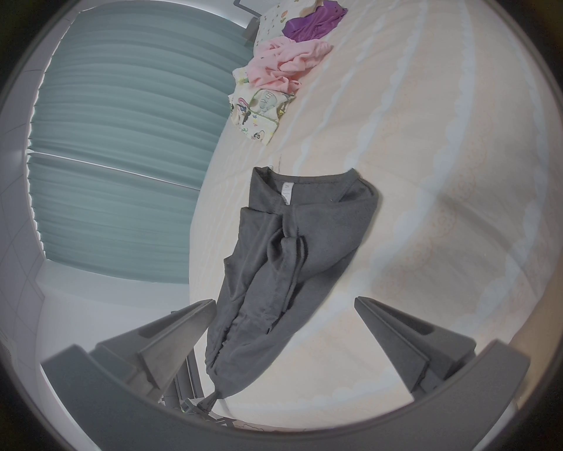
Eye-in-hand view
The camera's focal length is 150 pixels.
- Is point x=235, y=143 nearer than 110cm to the camera or not?
a. Yes
b. No
- a. Yes
- From this vantage point, how far off is point x=238, y=211?
a. 59.2cm
b. 34.5cm
- b. 34.5cm
- What's the camera's distance to point x=218, y=124?
a. 124.8cm
b. 80.3cm
- a. 124.8cm
